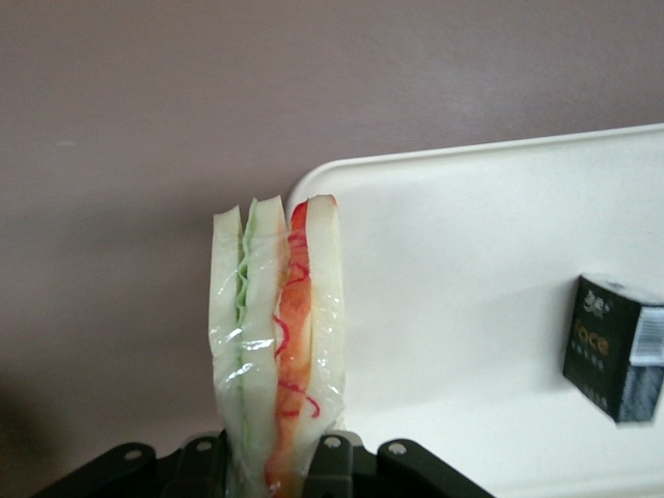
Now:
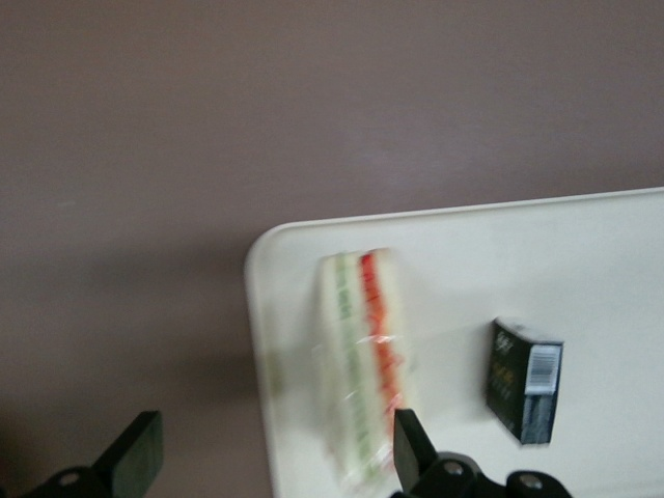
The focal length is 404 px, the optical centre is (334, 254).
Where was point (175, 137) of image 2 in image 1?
[193, 53]
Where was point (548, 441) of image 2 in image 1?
[651, 419]
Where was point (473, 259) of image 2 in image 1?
[558, 204]
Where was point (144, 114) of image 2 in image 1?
[153, 23]
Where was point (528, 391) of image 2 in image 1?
[633, 362]
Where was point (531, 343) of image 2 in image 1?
[641, 306]
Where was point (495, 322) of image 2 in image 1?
[581, 279]
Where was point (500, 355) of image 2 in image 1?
[591, 318]
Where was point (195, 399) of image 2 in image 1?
hidden
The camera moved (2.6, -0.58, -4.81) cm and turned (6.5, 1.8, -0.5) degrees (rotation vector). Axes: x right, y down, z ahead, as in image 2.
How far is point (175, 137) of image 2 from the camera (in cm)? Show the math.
Same point in image 1: (193, 53)
Lens distortion: small
With the camera's turn undone = (193, 53) rotated by (-6.5, -1.8, 0.5) degrees = (187, 104)
Parallax in y = 104 - 137 = -33 px
Pixels from centre = 104 - 254 = -150 px
Depth = (focal length * move down - pixels from centre * move ahead) / parallax = (404 * (-0.58) - (-150) * (-4.81)) / (-33) = (-234.32 - 721.5) / (-33) = -955.82 / (-33) = 29.0 cm
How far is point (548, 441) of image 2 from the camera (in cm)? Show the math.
Same point in image 1: (651, 419)
Lens distortion: small
With the camera's turn undone = (651, 419) rotated by (-6.5, -1.8, 0.5) degrees = (646, 473)
Parallax in x = 646 - 548 = 98 px
Pixels from centre = 646 - 334 = 312 px
Depth = (focal length * move right - pixels from centre * move ahead) / parallax = (404 * 2.6 - 312 * (-4.81)) / 98 = (1050.4 - (-1500.72)) / 98 = 2551.12 / 98 = 26.0 cm
